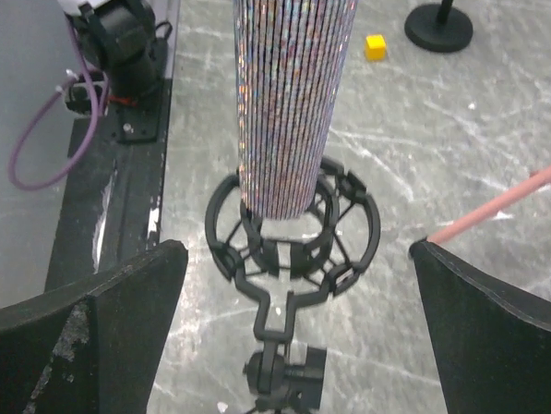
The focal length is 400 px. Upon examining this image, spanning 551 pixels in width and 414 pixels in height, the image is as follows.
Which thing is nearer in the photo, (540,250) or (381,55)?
(540,250)

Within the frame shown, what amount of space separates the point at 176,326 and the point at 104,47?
32.4 cm

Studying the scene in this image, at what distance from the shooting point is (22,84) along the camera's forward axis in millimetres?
613

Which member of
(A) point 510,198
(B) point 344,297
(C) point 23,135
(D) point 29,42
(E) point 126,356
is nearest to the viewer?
(E) point 126,356

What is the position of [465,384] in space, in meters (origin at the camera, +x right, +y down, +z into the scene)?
(0.048, 0.045, 0.098)

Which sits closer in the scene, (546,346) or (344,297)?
(546,346)

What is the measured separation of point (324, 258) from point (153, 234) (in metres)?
0.322

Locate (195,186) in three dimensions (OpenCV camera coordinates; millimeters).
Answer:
(-100, -26, 518)

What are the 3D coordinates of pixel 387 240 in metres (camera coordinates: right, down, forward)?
(0.133, 0.040, 0.467)

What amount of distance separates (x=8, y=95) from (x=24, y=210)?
0.664ft

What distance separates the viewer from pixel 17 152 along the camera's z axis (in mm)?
555

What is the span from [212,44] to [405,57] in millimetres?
305

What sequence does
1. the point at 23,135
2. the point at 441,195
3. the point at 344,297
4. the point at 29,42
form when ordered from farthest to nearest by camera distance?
the point at 29,42 → the point at 23,135 → the point at 441,195 → the point at 344,297

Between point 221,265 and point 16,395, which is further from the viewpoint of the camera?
point 221,265

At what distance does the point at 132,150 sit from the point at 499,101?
52.3 centimetres

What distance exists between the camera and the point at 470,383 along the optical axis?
0.313 ft

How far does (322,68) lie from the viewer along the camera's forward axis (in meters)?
0.133

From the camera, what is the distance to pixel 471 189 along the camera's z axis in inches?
19.32

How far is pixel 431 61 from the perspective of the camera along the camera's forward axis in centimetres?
59.9

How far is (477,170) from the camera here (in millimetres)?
503

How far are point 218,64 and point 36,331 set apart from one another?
59.6 cm

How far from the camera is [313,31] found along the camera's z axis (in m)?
0.121

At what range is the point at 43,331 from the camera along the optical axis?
0.077 meters
